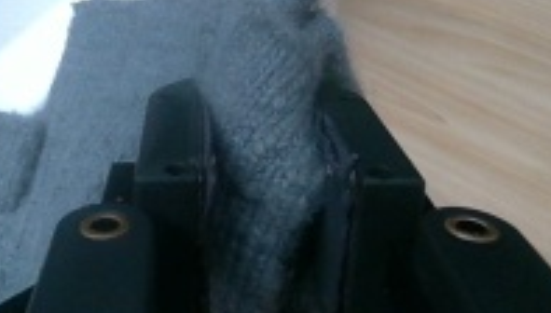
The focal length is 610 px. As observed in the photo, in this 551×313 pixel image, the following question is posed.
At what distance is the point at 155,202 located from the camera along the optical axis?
2.75 inches

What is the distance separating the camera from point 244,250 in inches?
3.34

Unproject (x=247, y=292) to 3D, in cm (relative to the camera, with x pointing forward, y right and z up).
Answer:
(8.5, -0.4, -1.8)

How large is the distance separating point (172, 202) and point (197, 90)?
2.6cm

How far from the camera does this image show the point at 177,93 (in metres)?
0.090

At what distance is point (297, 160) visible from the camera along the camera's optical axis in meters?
0.086

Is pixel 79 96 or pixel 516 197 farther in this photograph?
pixel 516 197

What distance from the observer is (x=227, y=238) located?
0.085 m

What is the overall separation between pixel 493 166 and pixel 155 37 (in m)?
0.283

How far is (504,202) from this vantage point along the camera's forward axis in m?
0.334

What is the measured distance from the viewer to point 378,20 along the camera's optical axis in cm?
41.4

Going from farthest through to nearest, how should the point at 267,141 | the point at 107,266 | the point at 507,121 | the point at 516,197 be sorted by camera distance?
the point at 507,121, the point at 516,197, the point at 267,141, the point at 107,266

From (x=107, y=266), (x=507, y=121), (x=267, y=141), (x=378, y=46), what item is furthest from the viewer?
(x=378, y=46)

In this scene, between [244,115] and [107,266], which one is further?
[244,115]

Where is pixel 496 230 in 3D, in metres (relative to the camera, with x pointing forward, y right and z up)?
(0.074, 0.025, -0.008)

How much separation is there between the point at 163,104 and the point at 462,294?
0.153 feet

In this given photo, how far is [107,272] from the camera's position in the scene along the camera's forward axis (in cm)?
6.0

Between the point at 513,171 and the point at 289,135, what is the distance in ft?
0.932

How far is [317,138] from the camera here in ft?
0.291

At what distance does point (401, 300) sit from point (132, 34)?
6.0cm

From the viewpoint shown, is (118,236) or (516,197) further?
(516,197)

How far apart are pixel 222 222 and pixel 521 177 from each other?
11.40 inches

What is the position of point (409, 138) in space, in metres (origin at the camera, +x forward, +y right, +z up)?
(0.360, 0.075, 0.011)
